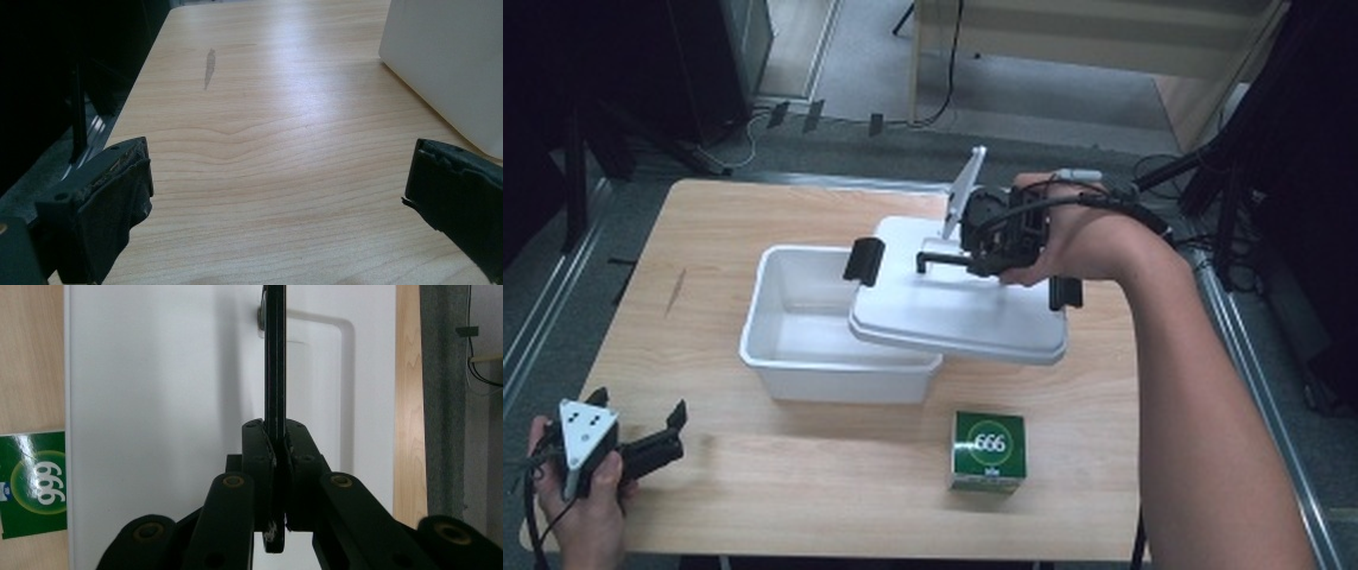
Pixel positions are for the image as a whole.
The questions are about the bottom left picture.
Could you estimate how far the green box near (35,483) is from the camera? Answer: 8.3 in
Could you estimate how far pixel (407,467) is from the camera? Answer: 16.0 in
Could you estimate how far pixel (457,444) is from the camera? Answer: 49.6 in
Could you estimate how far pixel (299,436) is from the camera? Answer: 3.9 in
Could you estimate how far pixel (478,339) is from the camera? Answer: 48.8 in
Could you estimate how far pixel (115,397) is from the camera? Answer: 6.5 in
